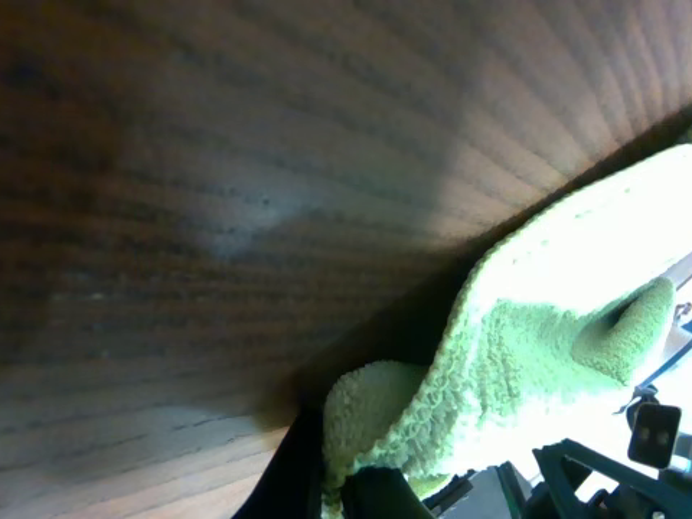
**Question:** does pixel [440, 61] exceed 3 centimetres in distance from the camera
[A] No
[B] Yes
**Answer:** [B]

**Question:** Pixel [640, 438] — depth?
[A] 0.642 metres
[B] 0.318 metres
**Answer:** [B]

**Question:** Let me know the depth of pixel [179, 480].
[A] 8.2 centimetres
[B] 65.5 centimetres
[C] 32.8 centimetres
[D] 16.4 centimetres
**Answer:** [A]

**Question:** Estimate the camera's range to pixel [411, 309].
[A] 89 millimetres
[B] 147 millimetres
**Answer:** [A]

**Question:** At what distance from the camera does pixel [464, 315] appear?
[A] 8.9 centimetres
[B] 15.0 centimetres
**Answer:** [A]

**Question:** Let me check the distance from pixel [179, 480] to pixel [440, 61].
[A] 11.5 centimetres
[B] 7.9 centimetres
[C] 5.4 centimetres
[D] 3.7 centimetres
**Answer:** [B]

